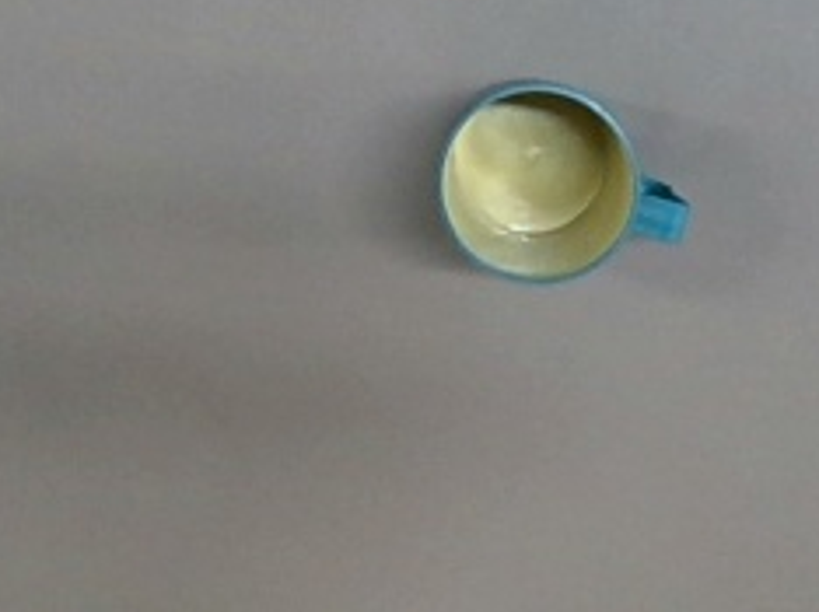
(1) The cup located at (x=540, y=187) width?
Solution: about 9.0 cm
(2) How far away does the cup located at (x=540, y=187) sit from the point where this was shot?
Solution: about 63.5 cm
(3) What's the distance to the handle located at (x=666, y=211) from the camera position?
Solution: about 60.0 cm
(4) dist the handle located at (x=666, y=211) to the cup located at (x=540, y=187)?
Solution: about 6.6 cm
